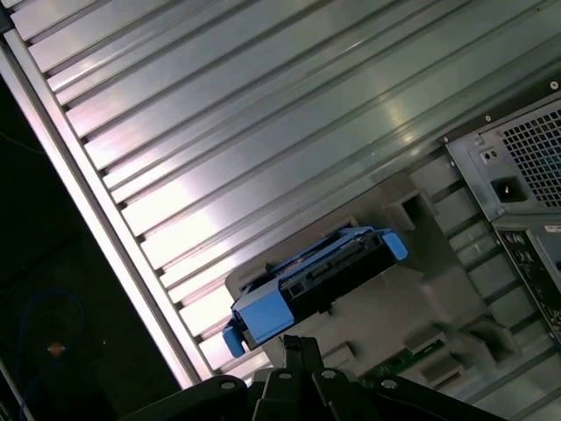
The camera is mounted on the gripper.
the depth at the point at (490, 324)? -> 13.1 inches.
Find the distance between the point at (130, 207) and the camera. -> 14.1 inches.
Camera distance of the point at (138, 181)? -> 14.1 inches.
